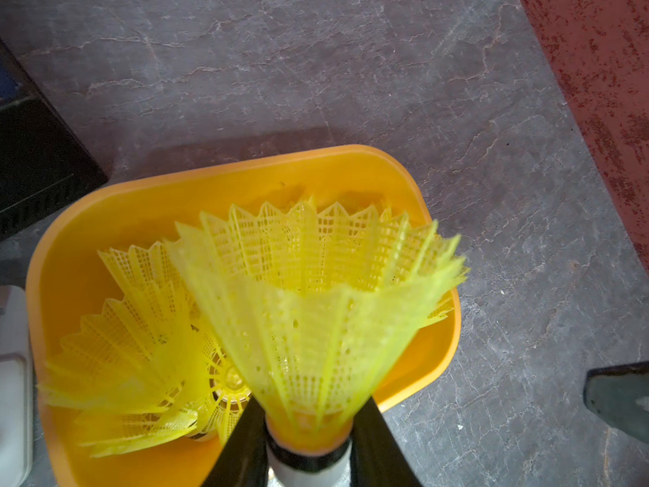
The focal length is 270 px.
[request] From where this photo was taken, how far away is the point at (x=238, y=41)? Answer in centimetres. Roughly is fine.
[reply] 27
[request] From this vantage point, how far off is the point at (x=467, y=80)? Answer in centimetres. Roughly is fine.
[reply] 37
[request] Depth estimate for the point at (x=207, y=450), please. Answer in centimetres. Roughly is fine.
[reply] 17
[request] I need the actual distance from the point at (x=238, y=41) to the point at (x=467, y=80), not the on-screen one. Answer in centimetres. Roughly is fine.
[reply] 30
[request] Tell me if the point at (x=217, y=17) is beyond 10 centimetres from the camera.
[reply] yes
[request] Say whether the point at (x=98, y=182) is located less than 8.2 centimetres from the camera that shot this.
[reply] no
